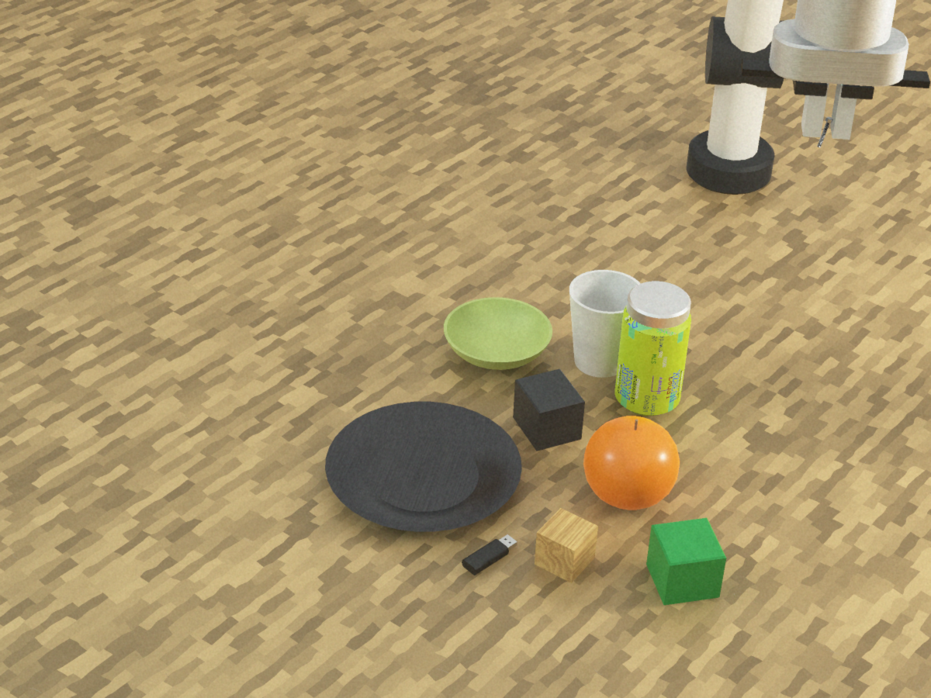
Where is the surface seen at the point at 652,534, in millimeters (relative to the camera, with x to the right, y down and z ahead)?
(153, 152, 1331)

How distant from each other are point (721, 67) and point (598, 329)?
1.300 ft

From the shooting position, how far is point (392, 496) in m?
1.41

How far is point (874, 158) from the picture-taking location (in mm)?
1906

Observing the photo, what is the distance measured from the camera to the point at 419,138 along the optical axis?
1914 mm

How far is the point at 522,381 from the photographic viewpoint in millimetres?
1478

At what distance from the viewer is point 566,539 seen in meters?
1.33

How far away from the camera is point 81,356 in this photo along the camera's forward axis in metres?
1.56

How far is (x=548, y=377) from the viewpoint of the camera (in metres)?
1.48

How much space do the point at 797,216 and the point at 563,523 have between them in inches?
24.06

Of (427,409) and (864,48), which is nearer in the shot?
(864,48)

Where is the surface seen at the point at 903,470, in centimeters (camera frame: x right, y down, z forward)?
(39.5, 10.9, 146.6)

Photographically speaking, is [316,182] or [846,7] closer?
[846,7]

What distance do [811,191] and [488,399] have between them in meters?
0.54

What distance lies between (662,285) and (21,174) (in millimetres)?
773

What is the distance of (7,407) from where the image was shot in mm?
1501

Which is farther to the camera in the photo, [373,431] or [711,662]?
[373,431]
